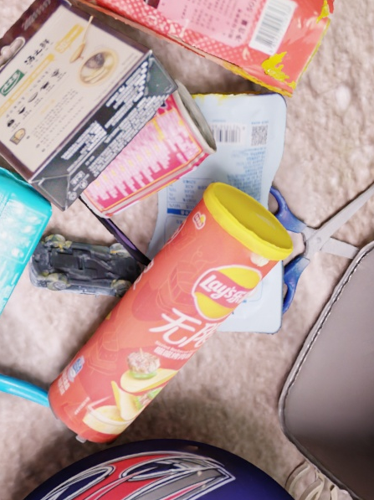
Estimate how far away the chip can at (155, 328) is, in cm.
56.3
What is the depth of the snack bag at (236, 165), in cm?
60.0
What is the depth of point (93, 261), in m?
0.577
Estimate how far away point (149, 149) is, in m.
0.516
